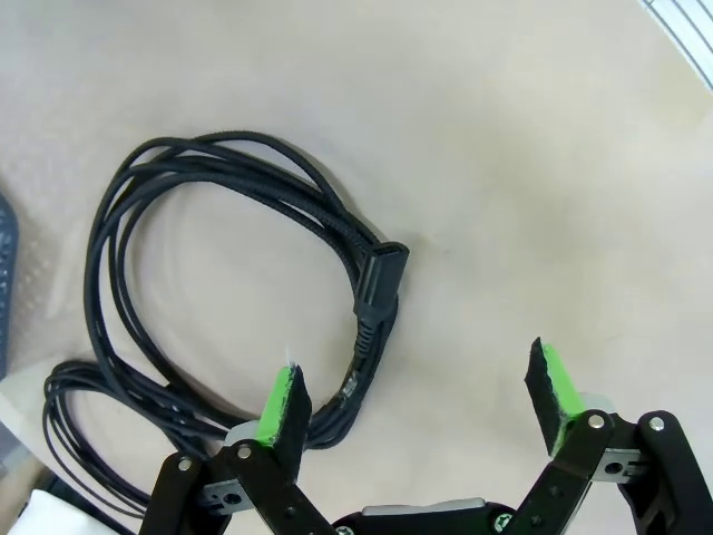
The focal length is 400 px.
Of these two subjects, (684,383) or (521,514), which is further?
(684,383)

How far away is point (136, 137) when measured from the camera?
17.6 centimetres

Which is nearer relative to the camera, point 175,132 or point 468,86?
point 468,86

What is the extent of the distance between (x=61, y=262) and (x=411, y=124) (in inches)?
8.82

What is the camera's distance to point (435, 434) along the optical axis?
0.717 ft

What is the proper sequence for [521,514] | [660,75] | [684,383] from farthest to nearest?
[684,383] → [660,75] → [521,514]

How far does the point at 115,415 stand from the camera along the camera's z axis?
9.96 inches

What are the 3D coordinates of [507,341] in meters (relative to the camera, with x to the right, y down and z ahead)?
(0.075, 0.034, 0.192)

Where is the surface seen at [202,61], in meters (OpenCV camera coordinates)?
(-0.072, -0.098, 0.159)

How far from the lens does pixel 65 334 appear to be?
0.760ft

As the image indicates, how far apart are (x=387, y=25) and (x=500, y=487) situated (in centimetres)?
27.3

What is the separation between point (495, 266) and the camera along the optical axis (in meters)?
0.179

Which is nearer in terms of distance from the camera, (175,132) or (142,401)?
(175,132)

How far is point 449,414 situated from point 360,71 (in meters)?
0.179

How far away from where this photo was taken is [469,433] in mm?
216

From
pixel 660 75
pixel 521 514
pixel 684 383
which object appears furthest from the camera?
pixel 684 383

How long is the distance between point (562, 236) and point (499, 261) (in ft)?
0.105

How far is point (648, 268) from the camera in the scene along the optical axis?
168 millimetres

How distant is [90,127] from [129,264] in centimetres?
8.1

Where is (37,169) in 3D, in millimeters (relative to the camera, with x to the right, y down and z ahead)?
(-199, -65, 189)

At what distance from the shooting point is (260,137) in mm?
166

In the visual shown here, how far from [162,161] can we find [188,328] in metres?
0.093

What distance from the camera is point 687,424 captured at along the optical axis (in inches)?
7.83
